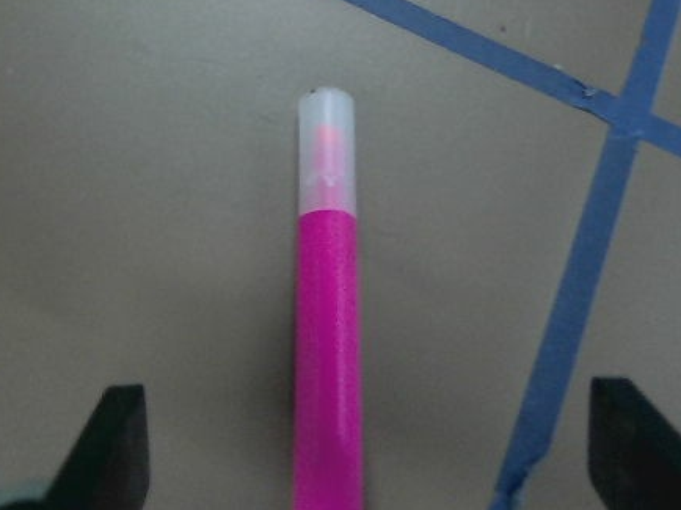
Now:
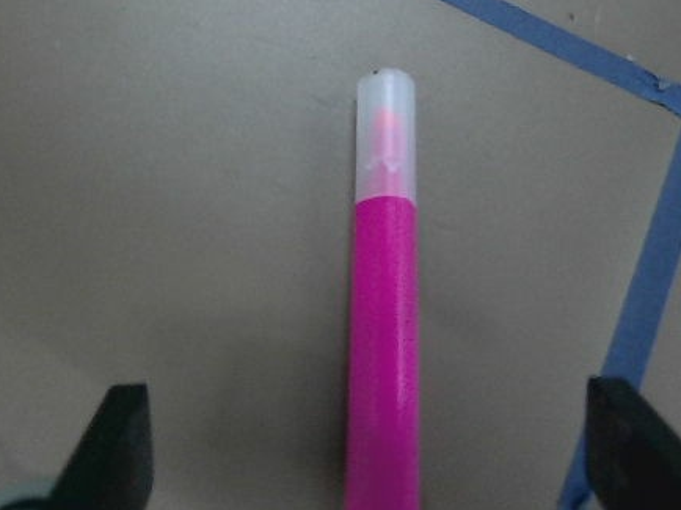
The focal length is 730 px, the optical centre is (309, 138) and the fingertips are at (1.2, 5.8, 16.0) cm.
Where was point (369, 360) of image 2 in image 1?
[313, 368]
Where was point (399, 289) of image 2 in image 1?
[340, 298]
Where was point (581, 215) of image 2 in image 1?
[513, 219]
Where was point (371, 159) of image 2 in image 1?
[311, 174]
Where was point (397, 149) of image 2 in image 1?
[337, 164]
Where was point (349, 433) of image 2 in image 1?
[296, 427]
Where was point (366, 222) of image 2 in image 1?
[308, 234]
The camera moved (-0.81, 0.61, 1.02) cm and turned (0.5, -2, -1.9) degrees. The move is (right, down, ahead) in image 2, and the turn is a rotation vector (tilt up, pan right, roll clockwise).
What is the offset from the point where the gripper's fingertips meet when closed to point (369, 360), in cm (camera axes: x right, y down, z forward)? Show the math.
Match in image 1: (313, 368)
Lens distortion: small
With the camera's turn undone = (313, 368) rotated by (-0.5, 2, 1.9) degrees = (331, 376)
Shift in x = 331 - 369 = -38 px
Pixels from centre = 331 - 309 = 22 px
Depth = (focal length * move right - pixels from centre * move ahead) / shift = (730 * (-0.81) - 22 * 1.02) / (-38) = (-591.3 - 22.44) / (-38) = -613.74 / (-38) = 16.2 cm
Right of the camera = (x - centre x) * depth / focal length = (369 - 309) * 16.2 / 730 = 1.3 cm
Down from the camera = (y - centre y) * depth / focal length = (360 - 138) * 16.2 / 730 = 4.9 cm
From the fingertips = (right, down, depth) - fingertips = (1.3, 4.9, 16.2) - (1.2, 5.8, 16.0) = (0.1, -0.9, 0.2) cm
Would the fingertips close on that exact spot? yes
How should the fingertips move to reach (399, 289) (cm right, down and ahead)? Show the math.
Match in image 1: (340, 298)
Lens distortion: small
With the camera's turn undone = (340, 298) rotated by (-0.5, 2, 1.9) degrees = (360, 306)
Shift in x = 360 - 399 = -39 px
Pixels from centre = 360 - 309 = 51 px
Depth = (focal length * move right - pixels from centre * move ahead) / shift = (730 * (-0.81) - 51 * 1.02) / (-39) = (-591.3 - 52.02) / (-39) = -643.32 / (-39) = 16.5 cm
Right of the camera = (x - centre x) * depth / focal length = (399 - 309) * 16.5 / 730 = 2.0 cm
Down from the camera = (y - centre y) * depth / focal length = (289 - 138) * 16.5 / 730 = 3.4 cm
From the fingertips = (right, down, depth) - fingertips = (2.0, 3.4, 16.5) - (1.2, 5.8, 16.0) = (0.8, -2.4, 0.5) cm
Would the fingertips close on that exact spot? no
